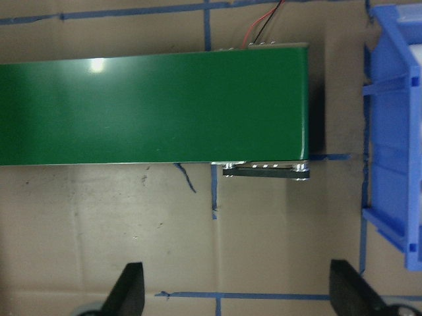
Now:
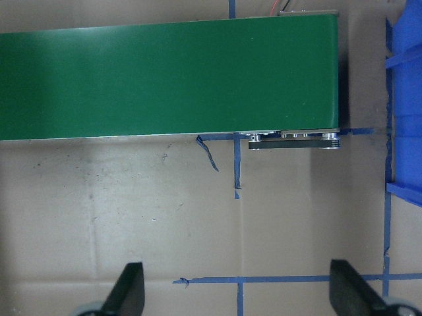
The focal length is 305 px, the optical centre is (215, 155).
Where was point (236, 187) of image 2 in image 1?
[213, 208]
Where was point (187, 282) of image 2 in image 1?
[168, 296]
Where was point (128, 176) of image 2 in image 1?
[110, 195]
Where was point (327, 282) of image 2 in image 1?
[301, 301]
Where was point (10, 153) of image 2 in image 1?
[1, 172]
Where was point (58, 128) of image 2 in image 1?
[39, 155]
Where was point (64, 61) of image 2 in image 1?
[43, 92]
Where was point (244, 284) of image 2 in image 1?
[222, 299]
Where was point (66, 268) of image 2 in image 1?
[55, 279]
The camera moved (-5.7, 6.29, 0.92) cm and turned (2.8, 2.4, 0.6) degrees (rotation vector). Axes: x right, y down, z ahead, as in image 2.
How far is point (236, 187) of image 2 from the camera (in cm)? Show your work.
Same point in image 1: (213, 208)
Lens distortion: small
With the camera's turn undone = (213, 208) rotated by (-2.8, -2.4, -0.6) degrees = (201, 224)
Disparity in y = 224 - 187 = 37 px
Pixels from centre = 224 - 155 = 69 px
Depth = (focal length × move down - pixels from centre × move ahead) / disparity = (305 × 6.29 - 69 × 0.92) / 37 = (1918.45 - 63.48) / 37 = 1854.97 / 37 = 50.1 cm
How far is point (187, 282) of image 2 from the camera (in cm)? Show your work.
Same point in image 1: (168, 296)
Lens distortion: small
With the camera's turn undone = (168, 296) rotated by (-2.8, -2.4, -0.6) degrees = (155, 316)
Disparity in y = 316 - 282 = 34 px
Pixels from centre = 316 - 155 = 161 px
Depth = (focal length × move down - pixels from centre × move ahead) / disparity = (305 × 6.29 - 161 × 0.92) / 34 = (1918.45 - 148.12) / 34 = 1770.33 / 34 = 52.1 cm
